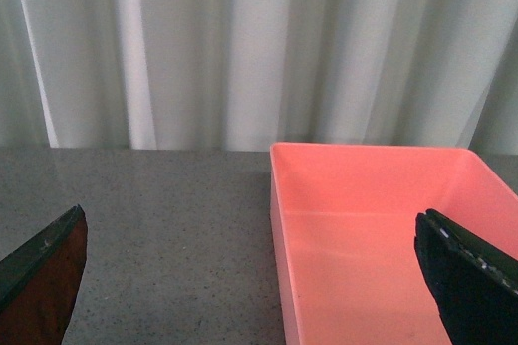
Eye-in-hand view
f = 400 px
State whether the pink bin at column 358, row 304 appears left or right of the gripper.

Right.

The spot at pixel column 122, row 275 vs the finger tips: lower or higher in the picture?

Lower.

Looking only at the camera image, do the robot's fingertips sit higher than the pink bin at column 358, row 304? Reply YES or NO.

YES.

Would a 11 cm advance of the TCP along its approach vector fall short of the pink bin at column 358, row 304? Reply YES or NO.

YES.

